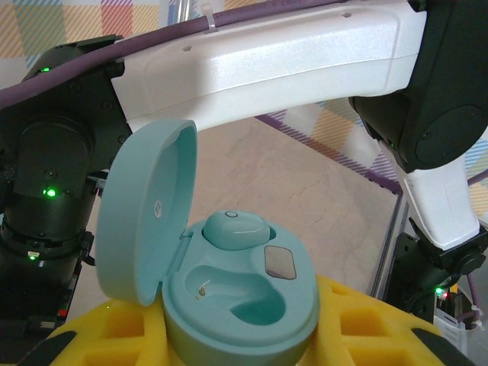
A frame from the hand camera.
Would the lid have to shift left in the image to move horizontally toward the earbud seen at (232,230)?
no

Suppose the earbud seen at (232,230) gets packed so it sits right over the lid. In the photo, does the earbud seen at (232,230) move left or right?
left

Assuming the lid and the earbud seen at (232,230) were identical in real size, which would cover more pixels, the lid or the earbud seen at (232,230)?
the lid

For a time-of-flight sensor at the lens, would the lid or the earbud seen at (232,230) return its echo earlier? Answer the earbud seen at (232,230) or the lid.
the lid

